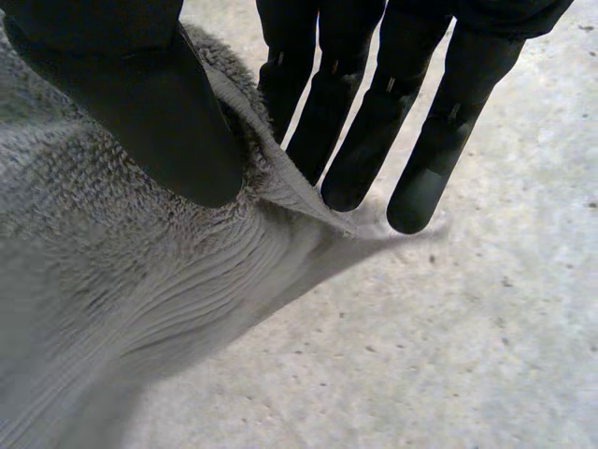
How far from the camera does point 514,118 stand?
22.07 inches

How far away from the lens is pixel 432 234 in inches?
19.19

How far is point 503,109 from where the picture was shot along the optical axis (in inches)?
22.01

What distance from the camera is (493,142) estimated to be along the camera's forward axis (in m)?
0.546

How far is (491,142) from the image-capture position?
0.545 metres

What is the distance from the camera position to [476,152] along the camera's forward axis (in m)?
0.534
